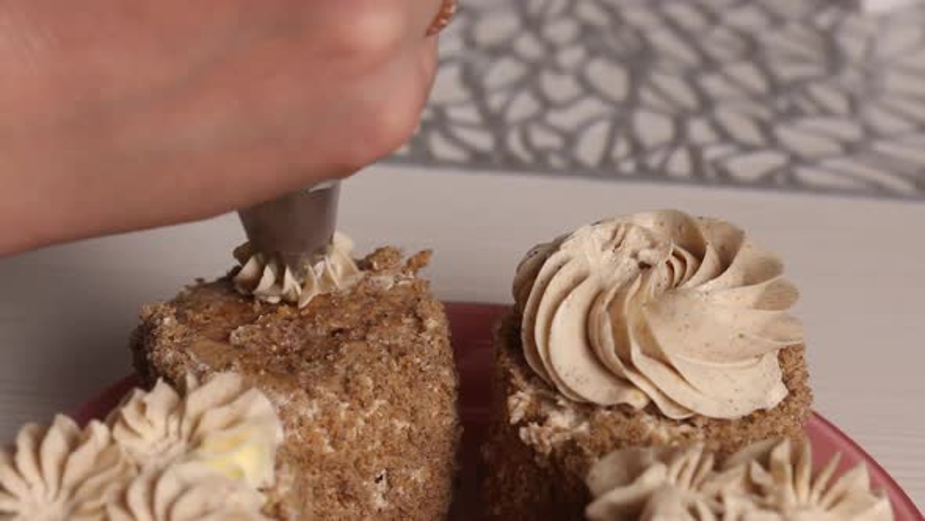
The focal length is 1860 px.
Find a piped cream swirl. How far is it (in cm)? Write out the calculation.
Location: (659, 314)
Opposite edges: (515, 295), (800, 336)
Size in the image = √((800 − 515)² + (336 − 295)²) = 288 px
Real size ≈ 5.3 cm
Depth = focal length × real size / size in the image = 1860 × 5.3 / 288 = 34.2 cm
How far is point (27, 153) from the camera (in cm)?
27.0
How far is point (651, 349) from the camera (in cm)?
33.6
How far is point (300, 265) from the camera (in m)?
0.349
